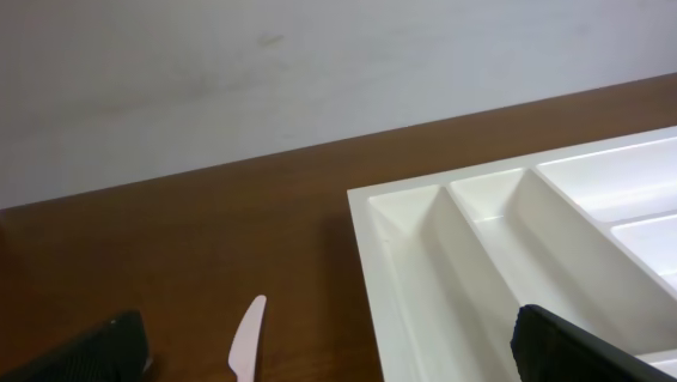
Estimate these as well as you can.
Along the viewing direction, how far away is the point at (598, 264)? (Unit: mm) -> 283 mm
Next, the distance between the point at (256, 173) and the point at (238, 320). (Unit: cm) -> 28.1 cm
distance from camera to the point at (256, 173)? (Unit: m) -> 0.576 m
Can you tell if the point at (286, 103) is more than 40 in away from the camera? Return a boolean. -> False
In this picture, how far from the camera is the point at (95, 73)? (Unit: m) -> 0.552 m
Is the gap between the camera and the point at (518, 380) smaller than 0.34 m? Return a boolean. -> True
